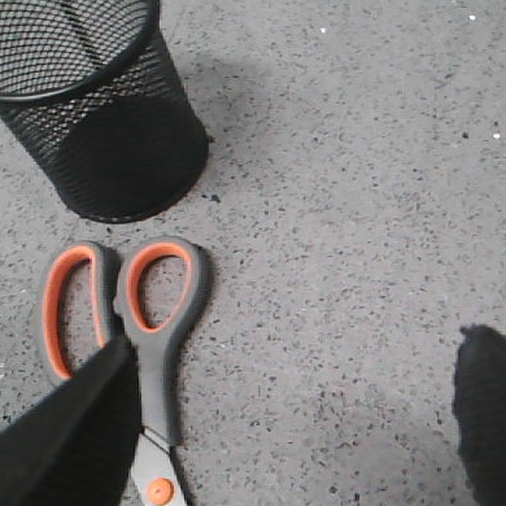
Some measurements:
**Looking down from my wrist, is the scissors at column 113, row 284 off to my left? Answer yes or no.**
Yes

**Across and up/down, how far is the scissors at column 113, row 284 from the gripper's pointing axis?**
0.085m to the left, 0.065m down

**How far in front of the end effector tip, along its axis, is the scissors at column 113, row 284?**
0.163m

